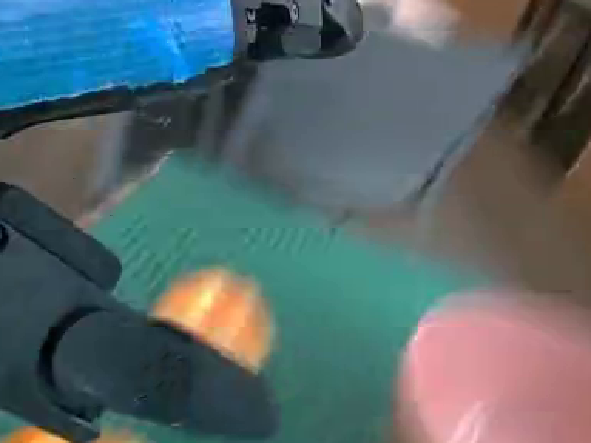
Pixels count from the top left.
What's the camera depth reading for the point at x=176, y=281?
Roughly 43 centimeters.

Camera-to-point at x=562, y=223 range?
Roughly 253 centimeters.

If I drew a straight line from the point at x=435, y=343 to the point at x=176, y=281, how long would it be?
Roughly 19 centimeters.

